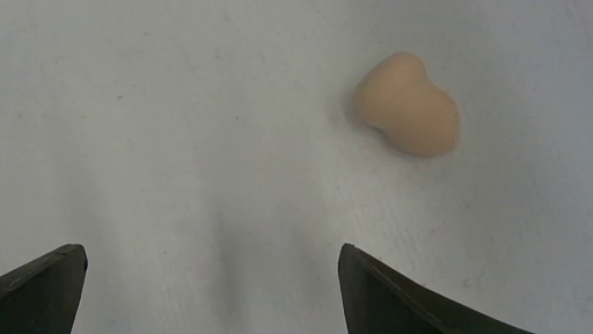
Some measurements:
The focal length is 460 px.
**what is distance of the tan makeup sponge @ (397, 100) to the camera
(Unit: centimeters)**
21.1 centimeters

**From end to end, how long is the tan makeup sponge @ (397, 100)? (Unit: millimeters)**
55 millimeters

